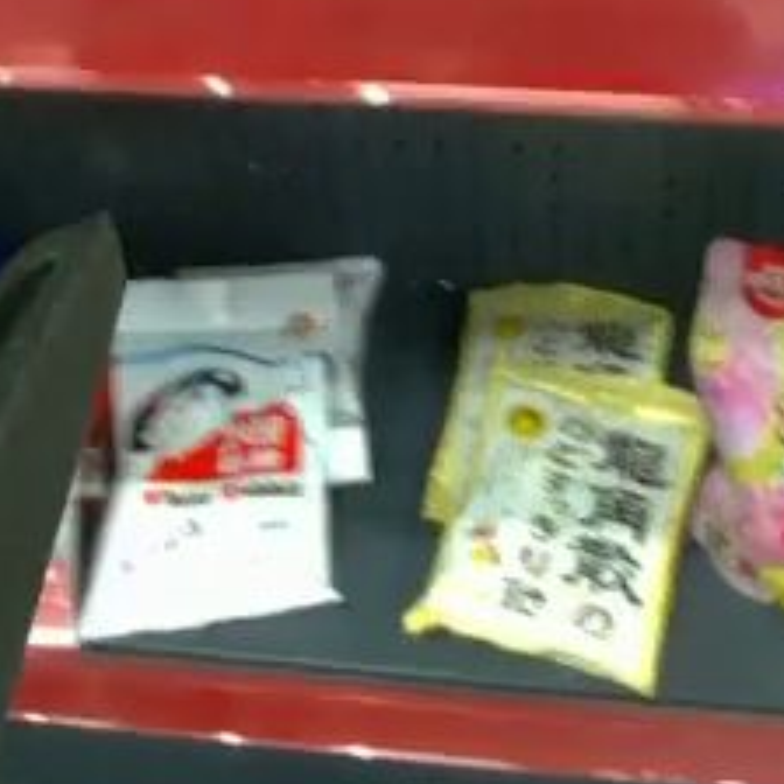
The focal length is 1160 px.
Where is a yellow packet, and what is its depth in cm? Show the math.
Position in the image: (561, 540)
Endpoints: (470, 490), (679, 546)
Apparent size = √((679 − 470)² + (546 − 490)²) = 216 px
Real size ≈ 12.3 cm
Distance = focal length × real size / apparent size = 1160 × 12.3 / 216 = 66.1 cm
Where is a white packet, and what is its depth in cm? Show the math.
Position in the image: (211, 554)
Endpoints: (117, 456), (323, 456)
Apparent size = 323 − 117 = 206 px
Real size ≈ 12.0 cm
Distance = focal length × real size / apparent size = 1160 × 12.0 / 206 = 67.6 cm
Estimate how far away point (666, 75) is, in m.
0.301
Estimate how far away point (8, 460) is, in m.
0.095
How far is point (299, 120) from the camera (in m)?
0.725
